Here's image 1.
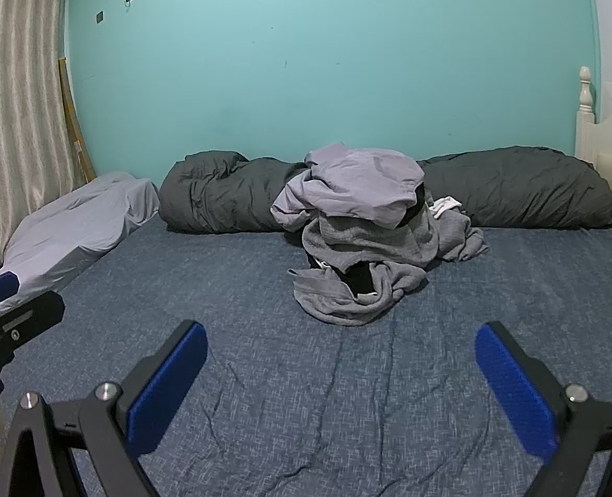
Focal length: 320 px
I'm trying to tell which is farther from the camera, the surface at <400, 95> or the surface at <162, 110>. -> The surface at <162, 110>.
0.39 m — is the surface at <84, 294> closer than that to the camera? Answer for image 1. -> Nope.
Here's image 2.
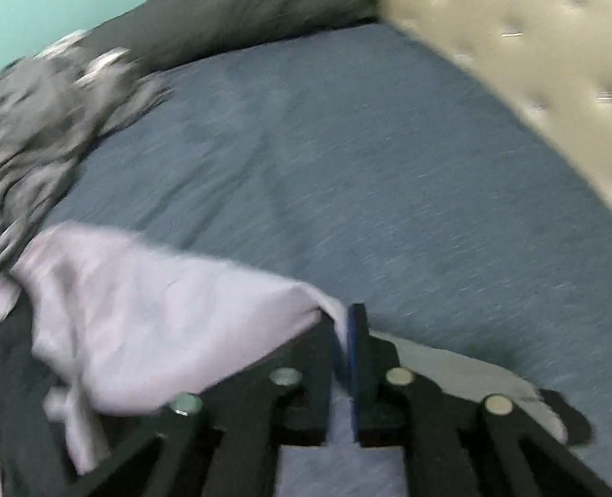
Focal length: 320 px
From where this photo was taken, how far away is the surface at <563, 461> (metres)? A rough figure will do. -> About 0.04 m.
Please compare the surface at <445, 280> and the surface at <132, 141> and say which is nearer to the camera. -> The surface at <445, 280>.
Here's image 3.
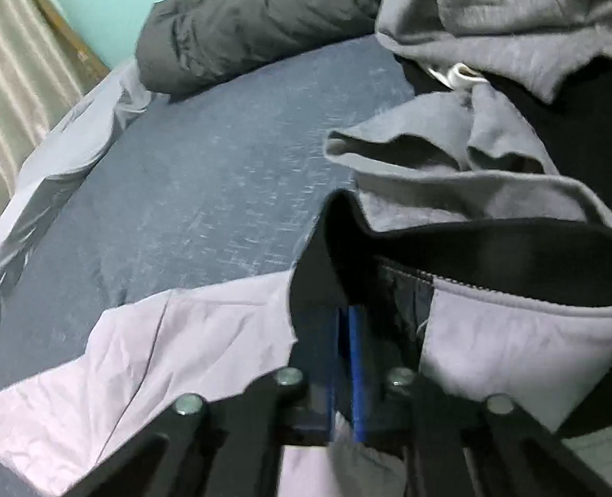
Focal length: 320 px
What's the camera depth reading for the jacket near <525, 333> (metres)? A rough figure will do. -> About 0.10 m.
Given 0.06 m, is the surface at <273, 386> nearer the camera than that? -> Nope.
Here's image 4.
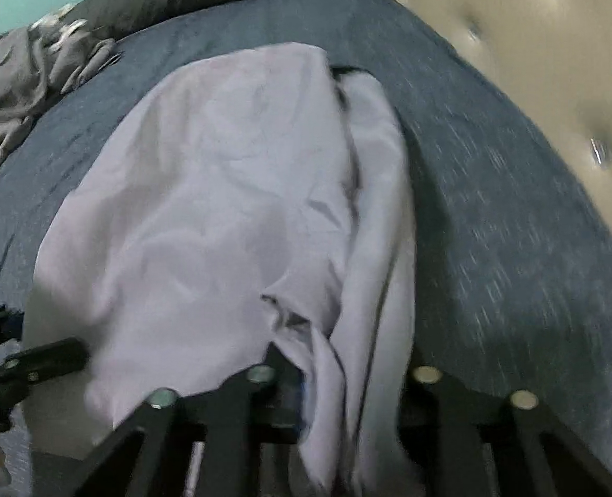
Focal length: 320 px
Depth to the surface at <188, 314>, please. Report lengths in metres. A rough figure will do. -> About 0.16 m.
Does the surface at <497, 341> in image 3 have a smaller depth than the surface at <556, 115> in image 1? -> Yep.
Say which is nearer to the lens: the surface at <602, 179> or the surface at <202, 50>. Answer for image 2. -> The surface at <602, 179>.
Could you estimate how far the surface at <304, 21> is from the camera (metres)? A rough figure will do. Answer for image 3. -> About 0.40 m.
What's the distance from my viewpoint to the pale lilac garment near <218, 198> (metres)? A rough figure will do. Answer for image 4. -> About 0.19 m.
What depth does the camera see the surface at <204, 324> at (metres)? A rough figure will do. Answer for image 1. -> About 0.76 m.
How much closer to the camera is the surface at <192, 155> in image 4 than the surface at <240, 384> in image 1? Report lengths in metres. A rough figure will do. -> 0.37 m.
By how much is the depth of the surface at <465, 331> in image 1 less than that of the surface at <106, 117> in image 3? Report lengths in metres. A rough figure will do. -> 0.17 m.
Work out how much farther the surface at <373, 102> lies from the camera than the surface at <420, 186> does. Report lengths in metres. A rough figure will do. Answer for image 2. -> About 0.10 m.
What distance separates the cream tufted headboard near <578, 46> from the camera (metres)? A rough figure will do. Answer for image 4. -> About 0.14 m.
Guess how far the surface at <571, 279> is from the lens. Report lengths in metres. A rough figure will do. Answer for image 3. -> About 0.09 m.
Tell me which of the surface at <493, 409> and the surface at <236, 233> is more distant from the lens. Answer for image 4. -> The surface at <236, 233>.
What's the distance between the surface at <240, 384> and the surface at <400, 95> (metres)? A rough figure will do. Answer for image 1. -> About 1.16 m.
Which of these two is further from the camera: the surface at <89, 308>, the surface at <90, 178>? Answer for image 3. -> The surface at <90, 178>.
